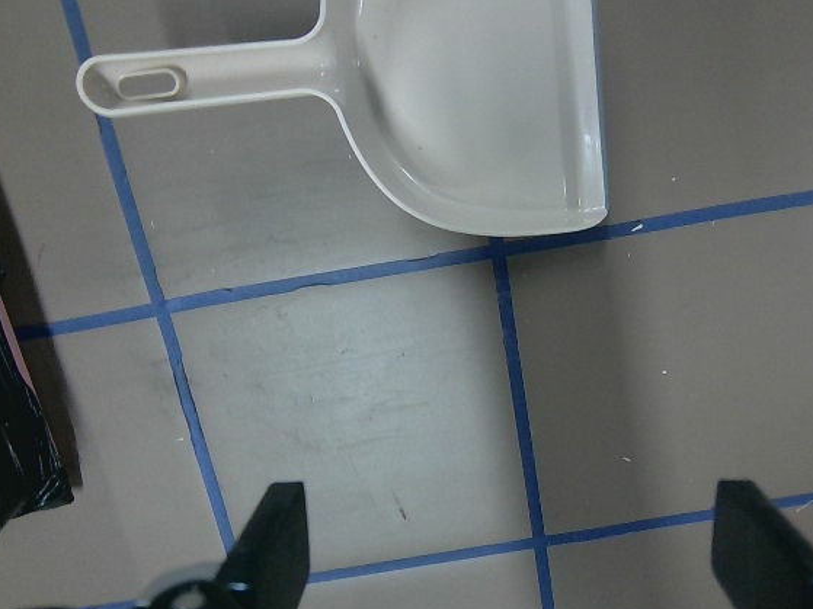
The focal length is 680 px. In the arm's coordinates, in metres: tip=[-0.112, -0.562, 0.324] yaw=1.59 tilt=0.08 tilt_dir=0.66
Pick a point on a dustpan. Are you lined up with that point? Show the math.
Dustpan: pixel (455, 77)
Where the gripper would land: (467, 254)
Error right in the picture ≈ -0.006 m
Error up in the picture ≈ 0.116 m
Picture right, in the arm's axes = (cos(yaw), sin(yaw)) = (cos(1.59), sin(1.59)) = (-0.019, 1.000)
Picture up, in the arm's axes = (-sin(yaw), cos(yaw)) = (-1.000, -0.019)
Move = error right × picture right + error up × picture up = -0.006 × (-0.019, 1.000) + 0.116 × (-1.000, -0.019) = (-0.116, -0.008) m
Goal = tip + move = (-0.112, -0.562) + (-0.116, -0.008) = (-0.228, -0.570) m
Length of the move = √((-0.116)² + (-0.008)²) = 0.116 m
Lined up (within 0.02 m)? 0.116 ≥ 0.02, so no
